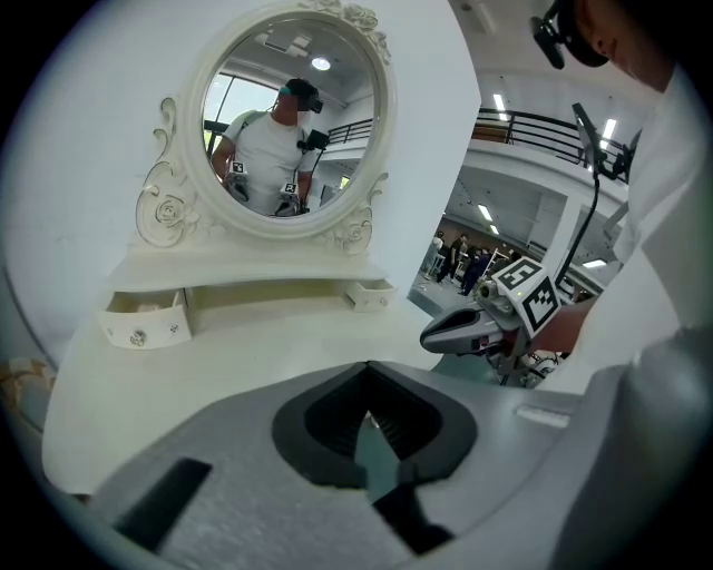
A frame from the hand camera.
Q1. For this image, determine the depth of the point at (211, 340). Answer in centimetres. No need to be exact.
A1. I'd say 26 centimetres.

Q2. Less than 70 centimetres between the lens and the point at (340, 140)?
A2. Yes

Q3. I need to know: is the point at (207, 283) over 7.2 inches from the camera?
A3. Yes

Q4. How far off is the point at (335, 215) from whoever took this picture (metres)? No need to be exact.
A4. 0.52 metres from the camera.

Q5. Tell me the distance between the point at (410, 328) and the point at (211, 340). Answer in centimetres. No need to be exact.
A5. 55 centimetres

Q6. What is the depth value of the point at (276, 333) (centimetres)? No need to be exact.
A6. I'd say 35 centimetres.

